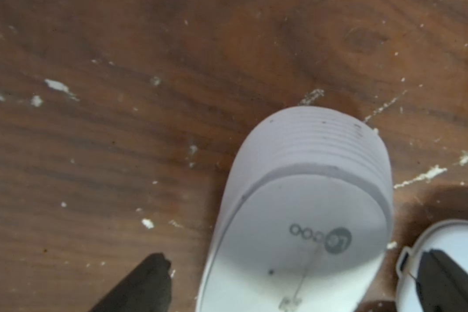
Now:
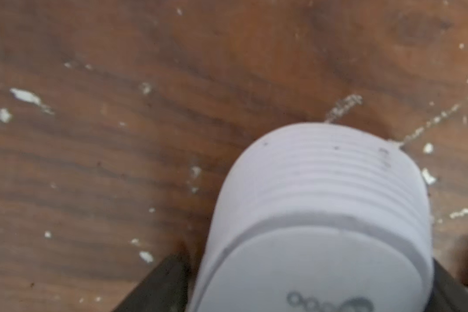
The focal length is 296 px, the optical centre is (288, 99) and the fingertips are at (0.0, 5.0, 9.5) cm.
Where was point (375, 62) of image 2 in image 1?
[334, 65]
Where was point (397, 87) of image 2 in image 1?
[350, 83]
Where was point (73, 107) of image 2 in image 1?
[96, 95]
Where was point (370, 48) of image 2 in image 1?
[330, 54]
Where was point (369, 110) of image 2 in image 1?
[330, 101]
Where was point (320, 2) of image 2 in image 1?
[292, 19]
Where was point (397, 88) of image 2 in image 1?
[351, 85]
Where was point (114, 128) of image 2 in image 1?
[128, 113]
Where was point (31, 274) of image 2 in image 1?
[45, 240]
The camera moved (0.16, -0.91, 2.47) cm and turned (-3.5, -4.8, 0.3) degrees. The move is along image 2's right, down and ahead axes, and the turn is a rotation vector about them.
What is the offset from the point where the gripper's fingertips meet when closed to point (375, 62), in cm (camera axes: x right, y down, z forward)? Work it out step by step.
In image 1: (334, 65)
Lens distortion: small
Without the rotation = (334, 65) rotated by (3.5, 4.8, -0.3) degrees = (360, 45)
Disparity in y = 45 - 62 = -17 px
Pixels from centre = 45 - 99 = -54 px
Depth = (focal length * move down - pixels from centre * move ahead) / disparity = (296 * (-0.91) - (-54) * 2.47) / (-17) = (-269.36 - (-133.38)) / (-17) = -135.98 / (-17) = 8.0 cm
Right of the camera = (x - centre x) * depth / focal length = (375 - 288) * 8.0 / 296 = 2.4 cm
Down from the camera = (y - centre y) * depth / focal length = (62 - 99) * 8.0 / 296 = -1.0 cm
Offset = (right, down, depth) - fingertips = (2.4, -1.0, 8.0) - (0.0, 5.0, 9.5) = (2.4, -6.0, -1.5) cm
If I closed now, would that point be between the fingertips? no
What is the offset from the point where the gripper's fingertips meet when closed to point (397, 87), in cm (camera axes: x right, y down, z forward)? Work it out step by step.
In image 1: (350, 83)
Lens distortion: small
Without the rotation = (350, 83) rotated by (3.5, 4.8, -0.3) degrees = (377, 64)
Disparity in y = 64 - 87 = -23 px
Pixels from centre = 64 - 99 = -35 px
Depth = (focal length * move down - pixels from centre * move ahead) / disparity = (296 * (-0.91) - (-35) * 2.47) / (-23) = (-269.36 - (-86.45)) / (-23) = -182.91 / (-23) = 8.0 cm
Right of the camera = (x - centre x) * depth / focal length = (397 - 288) * 8.0 / 296 = 2.9 cm
Down from the camera = (y - centre y) * depth / focal length = (87 - 99) * 8.0 / 296 = -0.3 cm
Offset = (right, down, depth) - fingertips = (2.9, -0.3, 8.0) - (0.0, 5.0, 9.5) = (2.9, -5.3, -1.5) cm
If I closed now, would that point be between the fingertips? no
